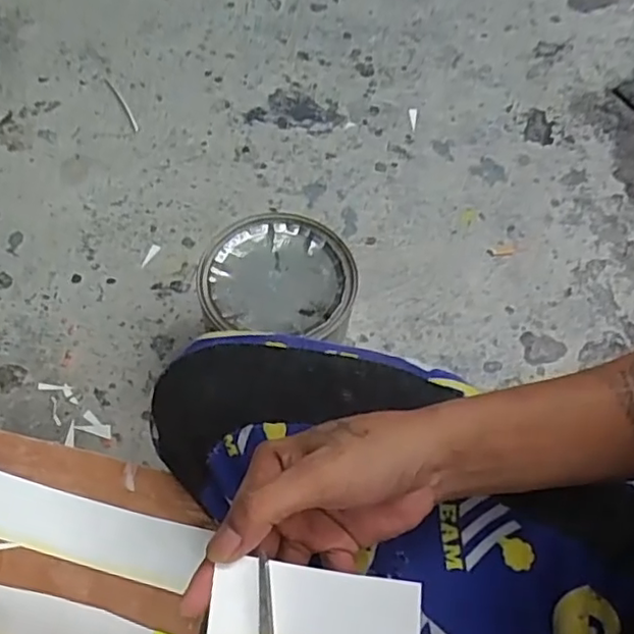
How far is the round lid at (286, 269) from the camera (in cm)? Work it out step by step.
Edge pixels: (196, 277), (357, 276)
True size ≈ 16.6 cm
Apparent size = √((357 - 196)² + (277 - 276)²) = 161 px
Focal length ≈ 640 px
Depth = focal length × true size / apparent size = 640 × 16.6 / 161 = 66.0 cm
